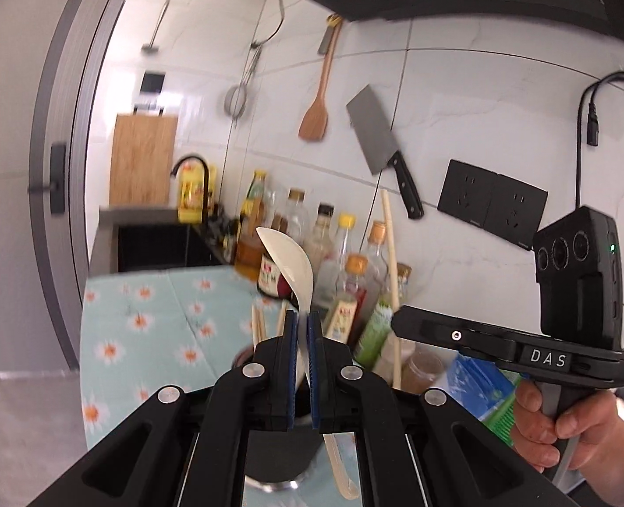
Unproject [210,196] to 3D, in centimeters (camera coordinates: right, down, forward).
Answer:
(-40.5, -22.7, 102.0)

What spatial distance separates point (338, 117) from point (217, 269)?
0.50 m

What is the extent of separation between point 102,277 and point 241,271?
0.37 metres

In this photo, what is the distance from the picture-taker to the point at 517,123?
0.918 feet

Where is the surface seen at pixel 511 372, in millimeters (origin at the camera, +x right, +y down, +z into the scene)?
(287, 170, 281)

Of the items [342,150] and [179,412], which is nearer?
[179,412]

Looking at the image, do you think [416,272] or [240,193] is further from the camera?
[240,193]

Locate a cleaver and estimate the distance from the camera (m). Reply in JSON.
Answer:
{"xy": [380, 143], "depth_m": 0.468}

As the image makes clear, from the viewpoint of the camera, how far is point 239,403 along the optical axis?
0.209 feet

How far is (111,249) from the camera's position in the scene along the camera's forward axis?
63.7cm

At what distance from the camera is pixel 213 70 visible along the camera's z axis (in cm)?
84.9

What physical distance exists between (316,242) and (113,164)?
821 mm

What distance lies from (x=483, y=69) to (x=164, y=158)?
103.0 centimetres

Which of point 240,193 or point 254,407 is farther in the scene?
point 240,193

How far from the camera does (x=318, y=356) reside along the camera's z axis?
8.7 centimetres

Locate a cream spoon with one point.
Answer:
(292, 264)

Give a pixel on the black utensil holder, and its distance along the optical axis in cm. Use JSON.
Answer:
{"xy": [279, 450], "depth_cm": 18.4}

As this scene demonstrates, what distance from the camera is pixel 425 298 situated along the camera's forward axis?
43.6 cm

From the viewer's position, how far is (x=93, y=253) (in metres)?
0.59

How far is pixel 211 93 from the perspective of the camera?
89.2 cm
